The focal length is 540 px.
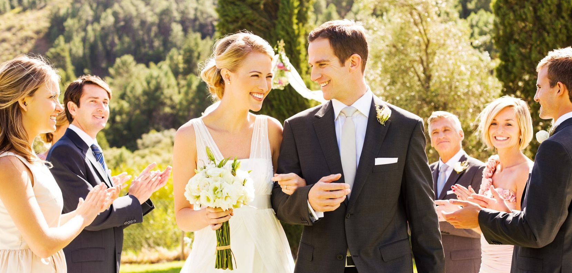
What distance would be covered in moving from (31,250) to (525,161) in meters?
4.11

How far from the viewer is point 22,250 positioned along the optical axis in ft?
10.6

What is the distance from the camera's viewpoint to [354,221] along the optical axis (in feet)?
10.9

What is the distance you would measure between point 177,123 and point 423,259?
179 feet

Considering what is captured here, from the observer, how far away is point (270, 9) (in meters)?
14.1

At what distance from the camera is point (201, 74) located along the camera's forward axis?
14.2 ft

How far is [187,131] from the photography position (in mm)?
3914

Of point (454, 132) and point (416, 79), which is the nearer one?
point (454, 132)

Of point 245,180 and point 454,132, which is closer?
point 245,180

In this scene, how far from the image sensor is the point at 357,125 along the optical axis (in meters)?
3.55

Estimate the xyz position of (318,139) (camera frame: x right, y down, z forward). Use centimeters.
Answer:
(21, 2, 349)

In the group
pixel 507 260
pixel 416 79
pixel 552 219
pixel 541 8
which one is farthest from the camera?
pixel 416 79

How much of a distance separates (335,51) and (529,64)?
8.93 meters

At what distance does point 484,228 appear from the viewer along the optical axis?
11.2ft

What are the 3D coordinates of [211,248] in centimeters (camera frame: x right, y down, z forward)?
(-53, 80, 386)

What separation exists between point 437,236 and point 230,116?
172 centimetres

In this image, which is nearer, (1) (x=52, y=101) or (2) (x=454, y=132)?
(1) (x=52, y=101)

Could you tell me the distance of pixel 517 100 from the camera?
5067mm

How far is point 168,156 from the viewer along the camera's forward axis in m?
40.4

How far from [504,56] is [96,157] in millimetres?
9336

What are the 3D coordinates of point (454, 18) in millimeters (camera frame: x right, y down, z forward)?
(5249, -3664, 16695)

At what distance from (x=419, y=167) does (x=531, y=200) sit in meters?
0.67

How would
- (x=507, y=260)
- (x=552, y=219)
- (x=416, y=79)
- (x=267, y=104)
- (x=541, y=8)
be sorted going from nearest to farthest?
(x=552, y=219) → (x=507, y=260) → (x=541, y=8) → (x=267, y=104) → (x=416, y=79)
